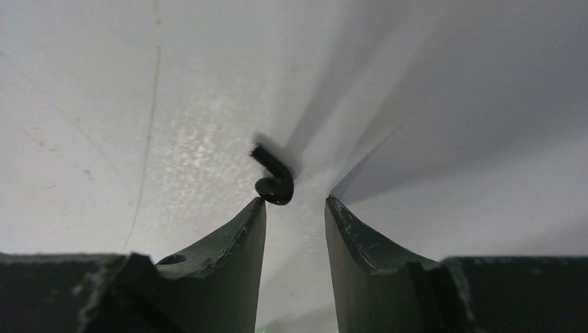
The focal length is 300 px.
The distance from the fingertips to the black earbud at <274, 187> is 1.3 centimetres.
